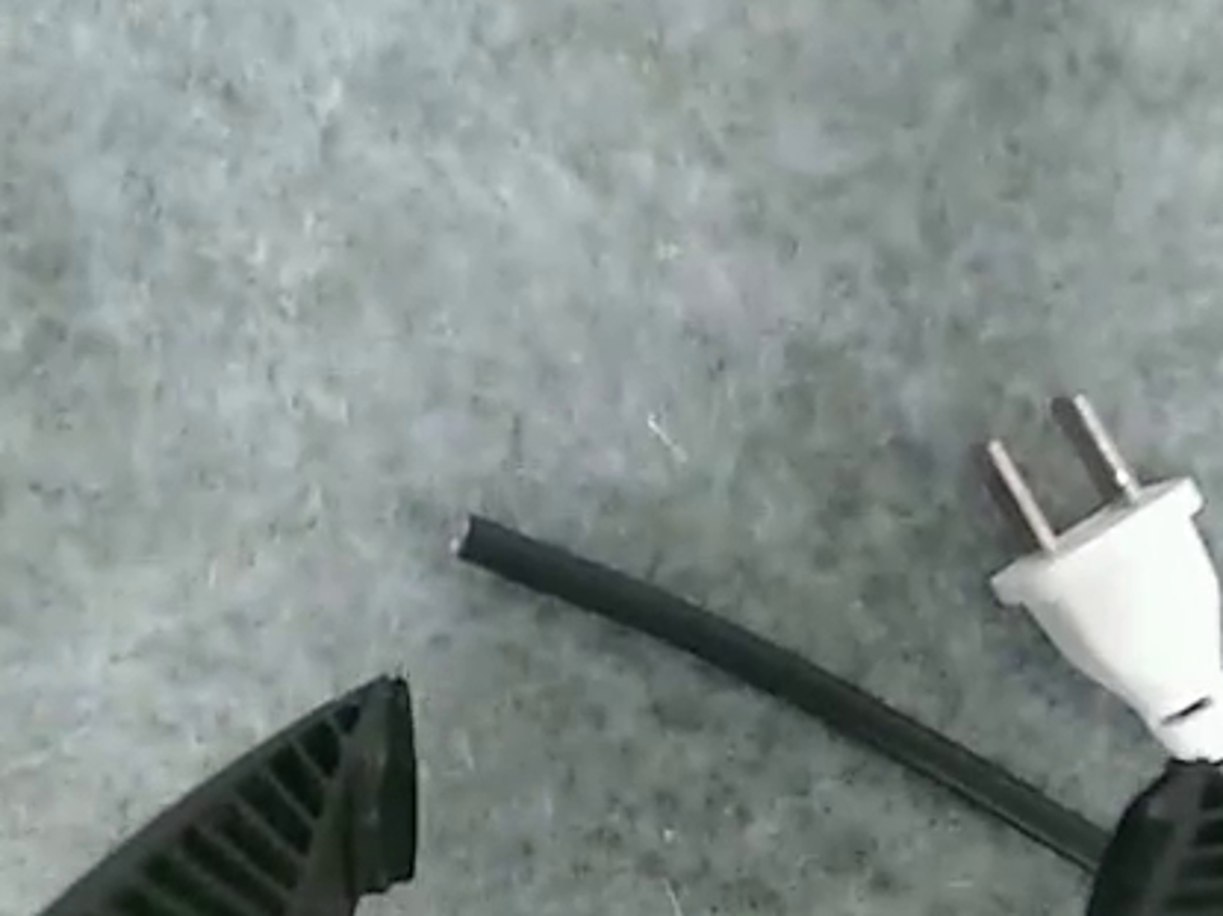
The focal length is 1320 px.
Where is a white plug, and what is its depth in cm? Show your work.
Location: (1121, 587)
Endpoints: (1085, 673), (1202, 544)
Size in the image = sqrt((1202 - 1085)^2 + (673 - 544)^2) = 174 px
True size ≈ 2.0 cm
Distance from the camera = focal length * true size / size in the image = 1320 * 2.0 / 174 = 15.2 cm
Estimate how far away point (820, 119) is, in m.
0.169
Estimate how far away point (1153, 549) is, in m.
0.155
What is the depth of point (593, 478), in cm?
16.1
